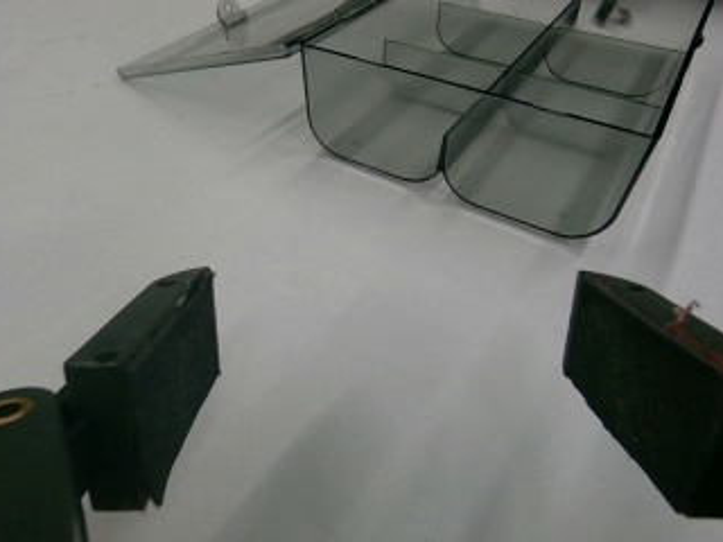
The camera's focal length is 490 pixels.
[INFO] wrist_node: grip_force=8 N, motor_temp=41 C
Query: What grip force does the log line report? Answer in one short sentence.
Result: The log line reports a grip force of 8 N.
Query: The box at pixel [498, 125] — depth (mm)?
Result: approximately 157mm
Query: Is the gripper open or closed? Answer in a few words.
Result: It is open.
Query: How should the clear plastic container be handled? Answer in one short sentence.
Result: Grip it gently, since thin plastic can crack, and mind the open lid.
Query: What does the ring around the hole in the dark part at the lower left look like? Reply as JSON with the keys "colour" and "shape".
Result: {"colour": "gold", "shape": "round"}
